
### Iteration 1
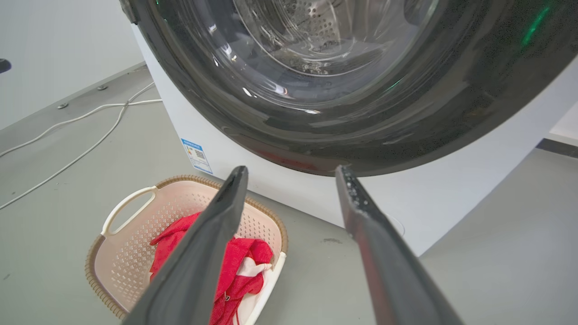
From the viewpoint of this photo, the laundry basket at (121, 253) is four hundred twenty-three millimetres away.
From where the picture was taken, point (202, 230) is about seventy-eight millimetres away.
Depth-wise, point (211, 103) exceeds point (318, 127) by sixty-four millimetres.

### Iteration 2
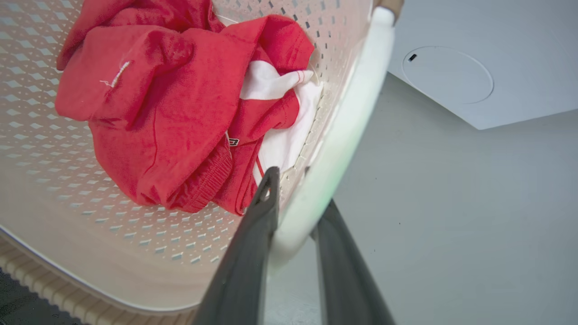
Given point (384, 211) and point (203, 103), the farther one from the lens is point (384, 211).
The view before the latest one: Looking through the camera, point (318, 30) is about three hundred four millimetres away.
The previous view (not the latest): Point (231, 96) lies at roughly three hundred sixty millimetres from the camera.
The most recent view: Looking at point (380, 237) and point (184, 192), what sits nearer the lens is point (184, 192).
